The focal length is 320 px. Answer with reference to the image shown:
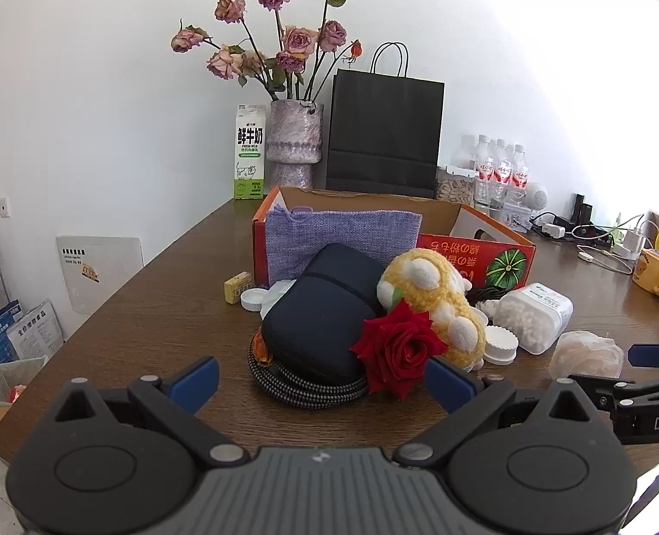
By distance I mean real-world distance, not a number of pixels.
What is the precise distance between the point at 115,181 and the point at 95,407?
101.2 centimetres

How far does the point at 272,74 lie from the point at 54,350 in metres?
1.362

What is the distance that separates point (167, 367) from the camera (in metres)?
0.208

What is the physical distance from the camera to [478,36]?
2.143ft

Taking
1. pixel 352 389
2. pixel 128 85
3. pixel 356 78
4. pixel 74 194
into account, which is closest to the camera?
pixel 352 389

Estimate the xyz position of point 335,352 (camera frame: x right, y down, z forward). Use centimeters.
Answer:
(0.4, 5.2, 19.3)

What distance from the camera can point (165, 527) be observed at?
0.107ft

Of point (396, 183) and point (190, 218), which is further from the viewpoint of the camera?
point (190, 218)

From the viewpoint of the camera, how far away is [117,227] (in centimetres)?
87.7

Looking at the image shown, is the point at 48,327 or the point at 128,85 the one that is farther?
the point at 48,327

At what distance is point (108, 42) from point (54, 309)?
42.54 inches

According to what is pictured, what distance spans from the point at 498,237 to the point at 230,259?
36.8 cm

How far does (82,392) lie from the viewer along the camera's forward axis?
68 millimetres

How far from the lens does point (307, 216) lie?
279 millimetres

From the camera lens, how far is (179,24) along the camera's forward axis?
641 mm

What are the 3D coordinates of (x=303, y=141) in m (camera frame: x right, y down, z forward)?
(-0.057, -0.282, 0.684)

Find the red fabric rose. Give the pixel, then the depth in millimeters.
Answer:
[399, 349], 180 millimeters

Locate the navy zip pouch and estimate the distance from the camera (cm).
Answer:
[321,310], 21.5 cm

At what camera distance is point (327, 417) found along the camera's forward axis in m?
0.186
